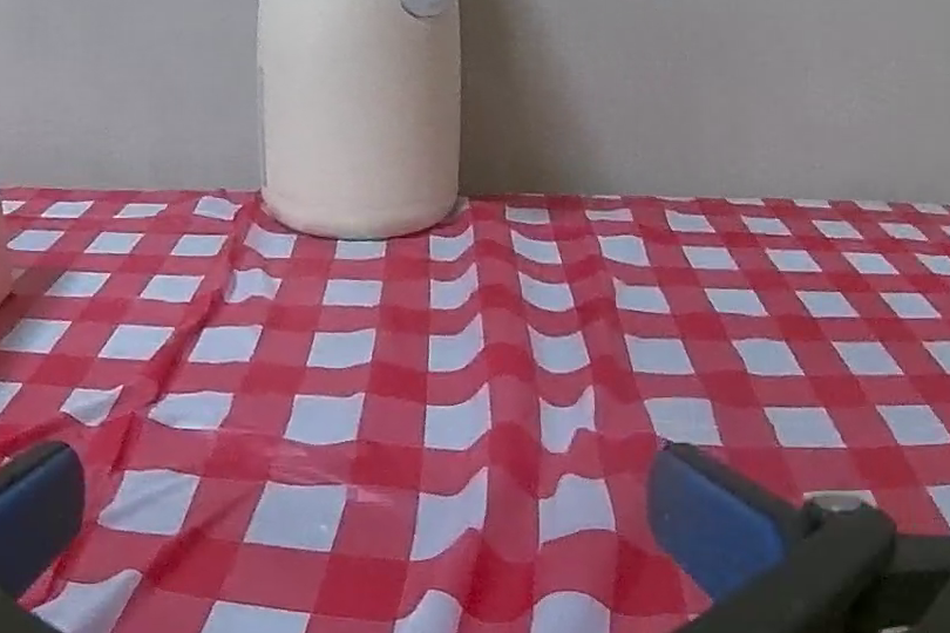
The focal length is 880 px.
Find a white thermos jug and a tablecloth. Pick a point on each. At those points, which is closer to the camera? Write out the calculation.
White thermos jug: pixel (361, 60), depth ~ 49.9 cm
Tablecloth: pixel (742, 365), depth ~ 38.6 cm
Compare the depths: 38.6 < 49.9
Answer: tablecloth
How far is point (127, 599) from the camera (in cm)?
25.2
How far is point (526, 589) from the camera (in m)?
0.252
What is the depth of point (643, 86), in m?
0.630
